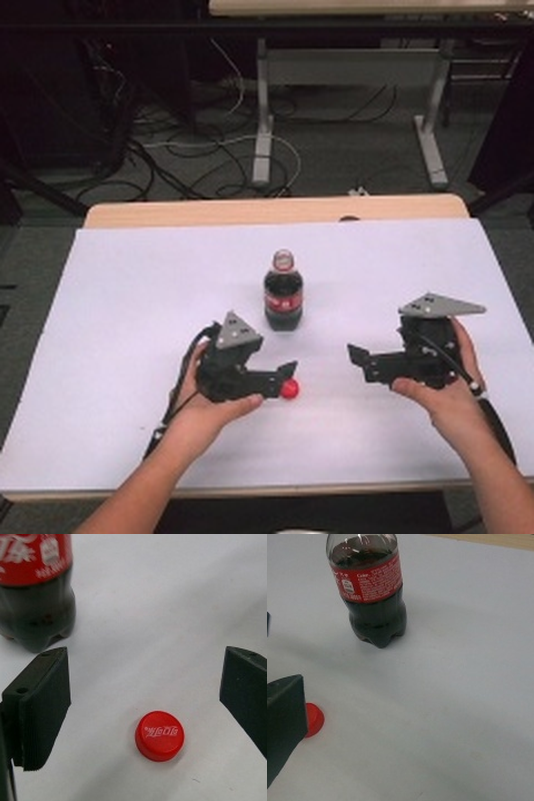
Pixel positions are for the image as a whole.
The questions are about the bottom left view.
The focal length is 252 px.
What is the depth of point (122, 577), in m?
0.261
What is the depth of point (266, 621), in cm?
25.2
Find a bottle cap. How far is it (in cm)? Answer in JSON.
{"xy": [160, 735], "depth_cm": 15.9}
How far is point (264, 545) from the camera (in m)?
0.345
